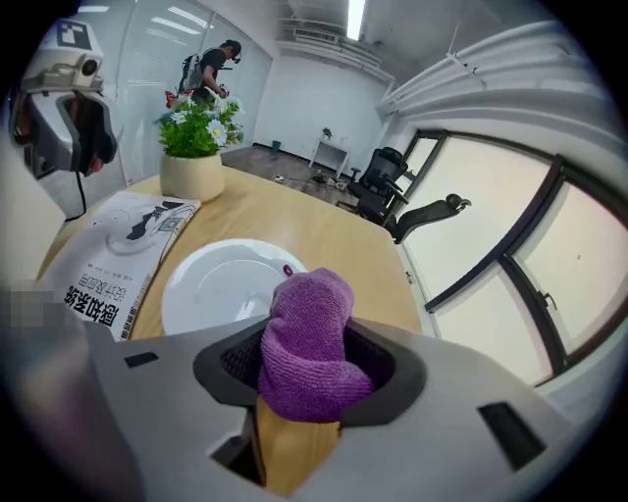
Question: Is pixel (199, 169) less than 50 cm from the camera? Write 1 for yes and 0 for no.
Answer: 1

Question: What's the distance from my viewpoint to the soft purple terry cloth at (306, 329), in centimeters?
Answer: It's 6.6 cm away.

Question: Give me the depth of the round white ceramic plate at (221, 285). Use centimeters.
Answer: 13.3 cm, roughly.

Question: Quick one: depth of pixel (231, 149), in centimeters?
Answer: Pixel (231, 149) sits about 287.0 cm away.

Question: Find the distance between the round white ceramic plate at (221, 285) and the soft purple terry cloth at (306, 329). Use centimeters.
Answer: Close to 10.9 cm.

Question: Distance between pixel (277, 129) and pixel (300, 121) please
Use centimeters.
Answer: That's roughly 66.6 cm.

